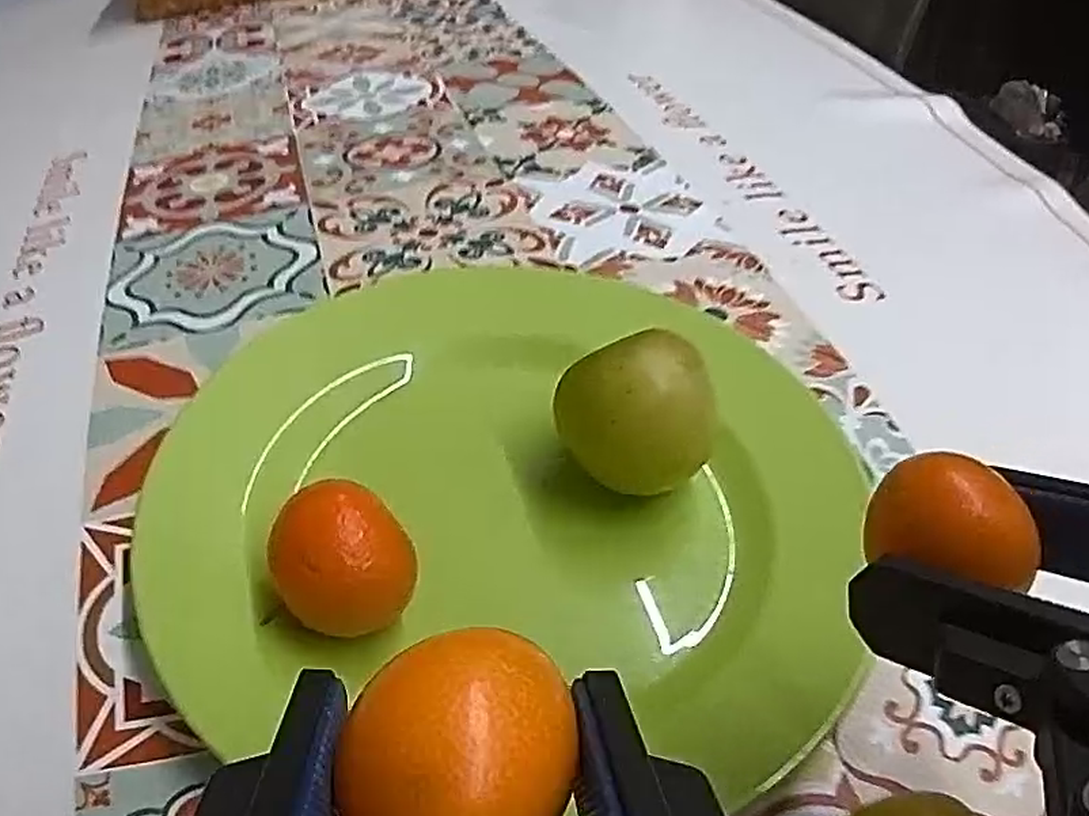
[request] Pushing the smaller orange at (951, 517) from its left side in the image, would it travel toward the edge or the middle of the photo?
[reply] the edge
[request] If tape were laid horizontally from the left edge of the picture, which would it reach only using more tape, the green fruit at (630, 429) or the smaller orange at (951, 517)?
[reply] the smaller orange
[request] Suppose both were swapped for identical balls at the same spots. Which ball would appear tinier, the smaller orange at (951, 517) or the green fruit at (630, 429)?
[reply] the green fruit
